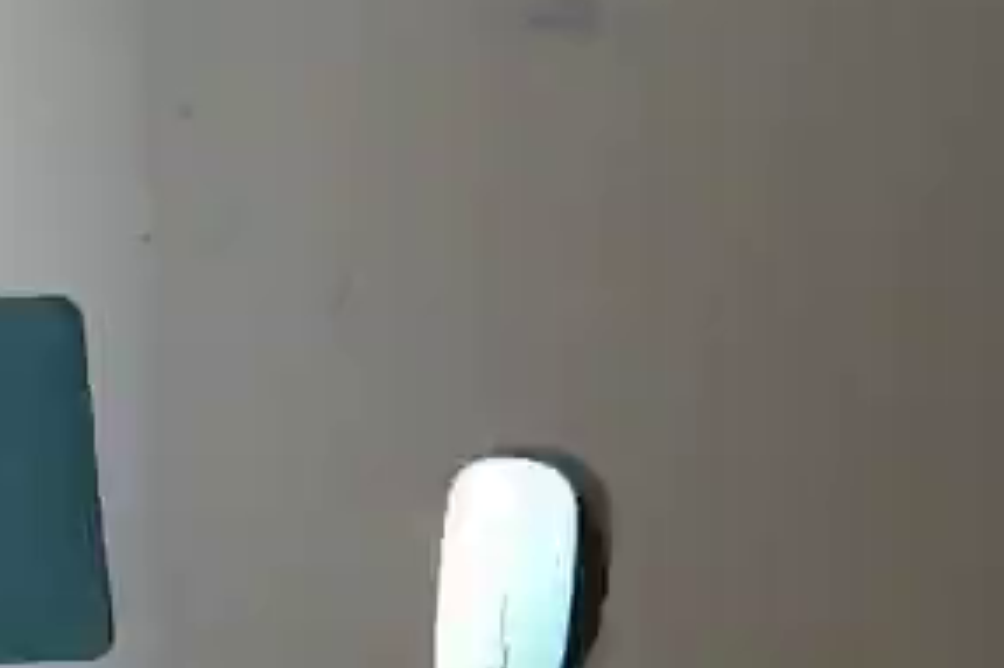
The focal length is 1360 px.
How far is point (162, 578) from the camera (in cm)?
60.4
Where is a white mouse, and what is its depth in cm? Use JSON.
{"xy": [515, 508], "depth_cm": 57.6}
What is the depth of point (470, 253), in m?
0.58
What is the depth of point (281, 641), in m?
0.61
